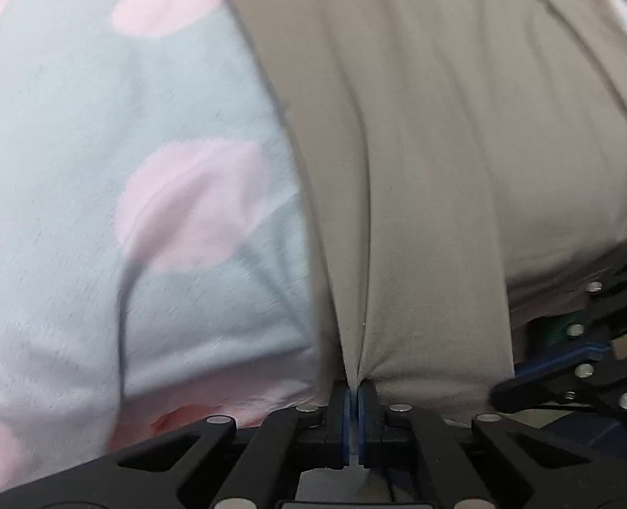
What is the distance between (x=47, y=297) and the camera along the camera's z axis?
0.514 ft

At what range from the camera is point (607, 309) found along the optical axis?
0.161 metres

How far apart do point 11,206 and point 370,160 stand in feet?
0.604

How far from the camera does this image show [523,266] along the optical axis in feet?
0.662

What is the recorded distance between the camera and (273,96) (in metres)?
0.201

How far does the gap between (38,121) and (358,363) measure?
21.0 centimetres

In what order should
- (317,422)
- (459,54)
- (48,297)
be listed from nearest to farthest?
(317,422)
(48,297)
(459,54)

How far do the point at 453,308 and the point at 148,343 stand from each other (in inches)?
5.21

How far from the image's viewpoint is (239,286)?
171 mm

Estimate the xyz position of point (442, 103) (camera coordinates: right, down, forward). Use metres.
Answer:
(0.069, -0.085, 0.207)

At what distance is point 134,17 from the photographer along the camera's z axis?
209 mm

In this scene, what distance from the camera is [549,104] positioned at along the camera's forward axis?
232 millimetres

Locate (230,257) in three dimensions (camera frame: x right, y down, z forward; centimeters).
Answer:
(-3.5, 0.1, 17.3)

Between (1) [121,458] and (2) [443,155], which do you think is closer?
(1) [121,458]

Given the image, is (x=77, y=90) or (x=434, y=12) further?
(x=434, y=12)

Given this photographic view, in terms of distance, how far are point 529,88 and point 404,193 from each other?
0.141 metres

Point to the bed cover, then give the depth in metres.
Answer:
(82, 159), 0.178 metres

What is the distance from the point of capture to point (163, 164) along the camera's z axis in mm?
182
